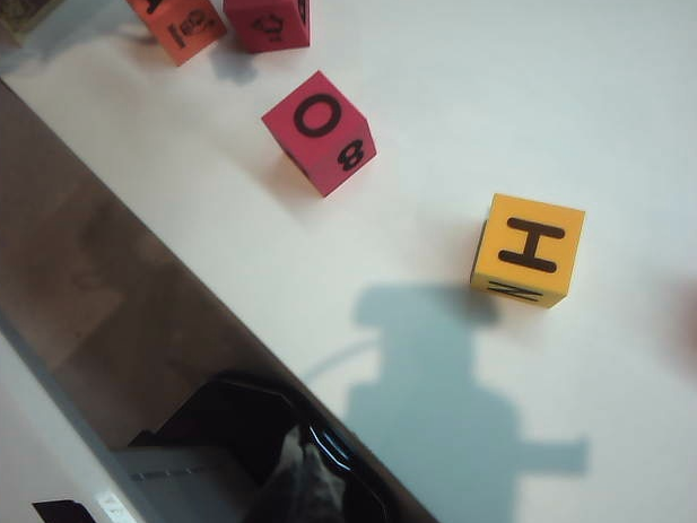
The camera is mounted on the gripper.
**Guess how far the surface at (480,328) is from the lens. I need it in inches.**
12.7 inches

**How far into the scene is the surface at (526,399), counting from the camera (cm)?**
31.1 centimeters

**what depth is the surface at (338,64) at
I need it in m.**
0.379 meters

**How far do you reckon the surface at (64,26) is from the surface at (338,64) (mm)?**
237 millimeters

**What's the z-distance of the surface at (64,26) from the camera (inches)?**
16.8 inches

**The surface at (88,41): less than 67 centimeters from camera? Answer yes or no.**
Yes

